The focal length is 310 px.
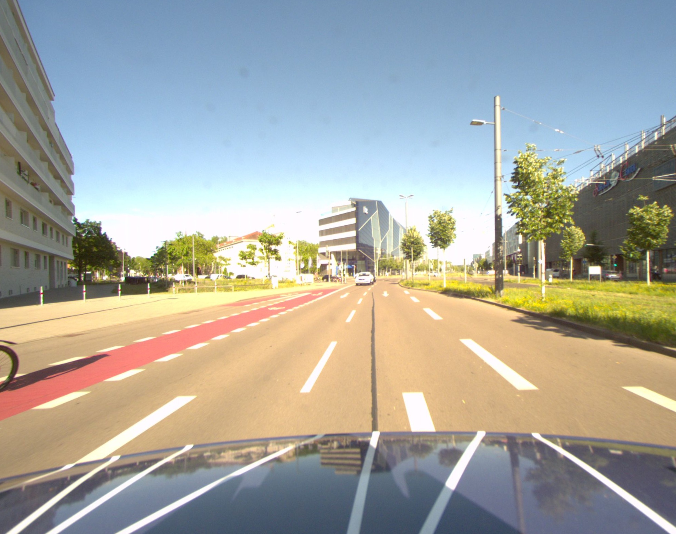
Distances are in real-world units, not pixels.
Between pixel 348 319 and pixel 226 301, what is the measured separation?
1177 centimetres

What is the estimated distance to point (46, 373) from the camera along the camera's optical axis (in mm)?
6502

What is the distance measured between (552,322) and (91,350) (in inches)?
472

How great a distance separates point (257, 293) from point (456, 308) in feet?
58.5

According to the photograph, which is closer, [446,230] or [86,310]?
[86,310]

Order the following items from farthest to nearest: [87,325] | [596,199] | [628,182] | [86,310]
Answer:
[596,199]
[628,182]
[86,310]
[87,325]

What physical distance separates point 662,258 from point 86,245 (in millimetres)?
94741

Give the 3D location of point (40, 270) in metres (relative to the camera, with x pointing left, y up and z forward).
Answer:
(27.56, -0.37, 33.25)

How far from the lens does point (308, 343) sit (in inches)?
303

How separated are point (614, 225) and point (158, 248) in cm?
8186

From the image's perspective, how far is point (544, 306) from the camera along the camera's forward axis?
992cm

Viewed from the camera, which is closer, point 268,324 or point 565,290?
point 268,324

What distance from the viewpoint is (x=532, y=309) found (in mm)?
9905

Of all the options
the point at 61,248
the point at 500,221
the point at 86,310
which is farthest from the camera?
the point at 61,248

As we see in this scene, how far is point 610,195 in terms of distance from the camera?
215 feet

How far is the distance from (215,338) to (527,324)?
28.9 feet

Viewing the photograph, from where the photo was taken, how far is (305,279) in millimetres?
38227

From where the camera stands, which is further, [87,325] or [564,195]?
[87,325]

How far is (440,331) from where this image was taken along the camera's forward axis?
8283 millimetres

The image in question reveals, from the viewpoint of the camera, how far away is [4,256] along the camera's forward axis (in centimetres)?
2405

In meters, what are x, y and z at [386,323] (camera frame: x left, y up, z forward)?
(-1.68, -1.86, 10.10)

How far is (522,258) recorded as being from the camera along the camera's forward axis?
3547 centimetres

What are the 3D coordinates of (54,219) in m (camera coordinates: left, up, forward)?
(26.32, 4.43, 33.31)
